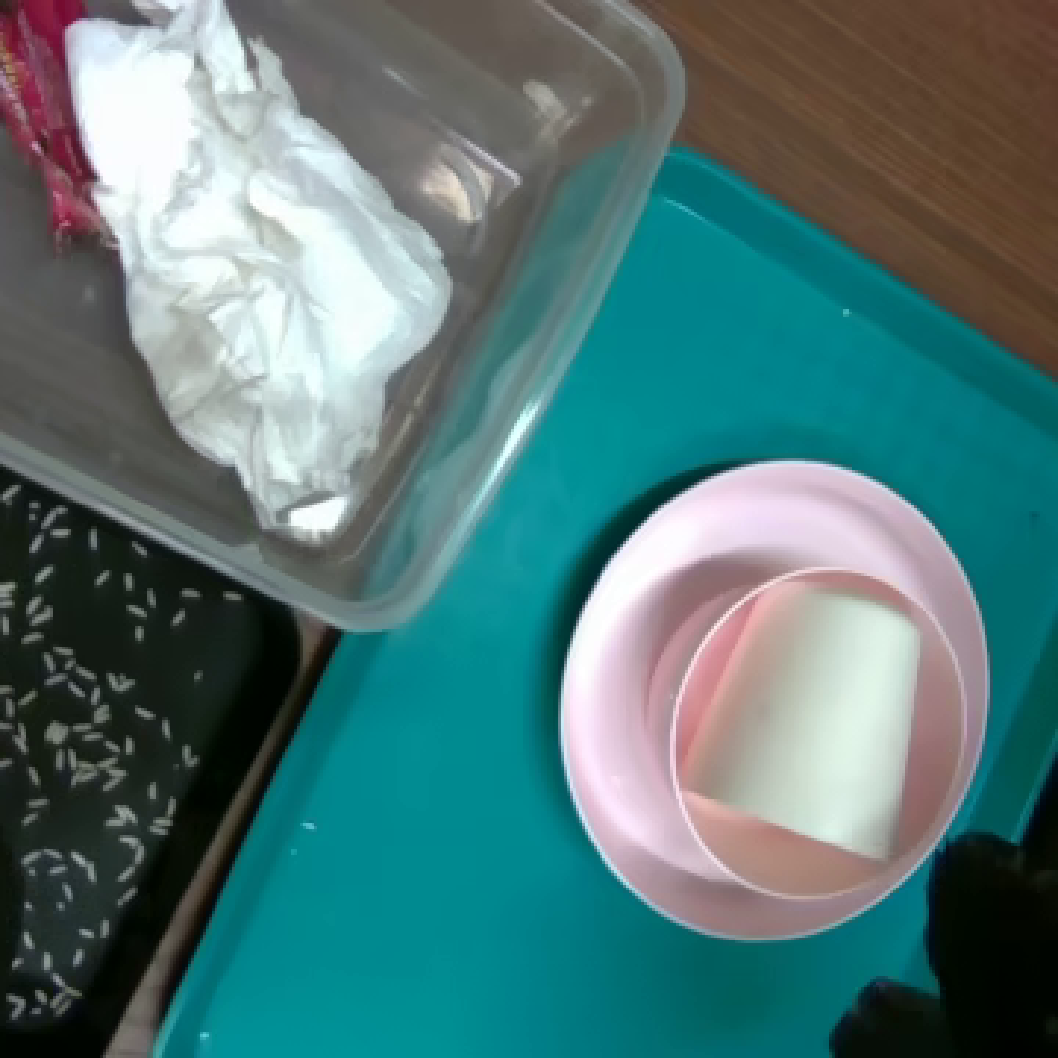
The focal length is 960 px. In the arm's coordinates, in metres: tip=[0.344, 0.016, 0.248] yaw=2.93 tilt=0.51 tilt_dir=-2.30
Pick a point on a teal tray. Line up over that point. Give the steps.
Teal tray: pixel (427, 930)
Where the gripper would land: (285, 611)
Offset right in the image ≈ 0.054 m
Offset up in the image ≈ -0.122 m
Image right, in the arm's axes = (cos(yaw), sin(yaw)) = (cos(2.93), sin(2.93)) = (-0.978, 0.210)
Image up, in the arm's axes = (-sin(yaw), cos(yaw)) = (-0.210, -0.978)
Move = offset right · image right + offset up · image up = 0.054 · (-0.978, 0.210) + (-0.122) · (-0.210, -0.978) = (-0.027, 0.131) m
Target = tip + move = (0.344, 0.016) + (-0.027, 0.131) = (0.317, 0.147) m
Distance to move = √((-0.027)² + 0.131²) = 0.134 m
Lined up before the move (within 0.02 m)? 0.134 ≥ 0.02, so no
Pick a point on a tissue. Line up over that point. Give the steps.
Tissue: pixel (283, 274)
Where the gripper would land: (285, 611)
Offset right in the image ≈ -0.004 m
Offset up in the image ≈ 0.110 m
Image right, in the arm's axes = (cos(yaw), sin(yaw)) = (cos(2.93), sin(2.93)) = (-0.978, 0.210)
Image up, in the arm's axes = (-sin(yaw), cos(yaw)) = (-0.210, -0.978)
Move = offset right · image right + offset up · image up = -0.004 · (-0.978, 0.210) + 0.110 · (-0.210, -0.978) = (-0.019, -0.108) m
Target = tip + move = (0.344, 0.016) + (-0.019, -0.108) = (0.325, -0.092) m
Distance to move = √((-0.019)² + (-0.108)²) = 0.110 m
Lined up before the move (within 0.02 m)? 0.110 ≥ 0.02, so no
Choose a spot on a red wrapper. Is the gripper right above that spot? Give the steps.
Red wrapper: pixel (27, 69)
Where the gripper would land: (285, 611)
Offset right in the image ≈ -0.078 m
Offset up in the image ≈ 0.162 m
Image right, in the arm's axes = (cos(yaw), sin(yaw)) = (cos(2.93), sin(2.93)) = (-0.978, 0.210)
Image up, in the arm's axes = (-sin(yaw), cos(yaw)) = (-0.210, -0.978)
Move = offset right · image right + offset up · image up = -0.078 · (-0.978, 0.210) + 0.162 · (-0.210, -0.978) = (0.042, -0.175) m
Target = tip + move = (0.344, 0.016) + (0.042, -0.175) = (0.386, -0.159) m
Distance to move = √(0.042² + (-0.175)²) = 0.180 m
Lined up (within 0.02 m)? 0.180 ≥ 0.02, so no
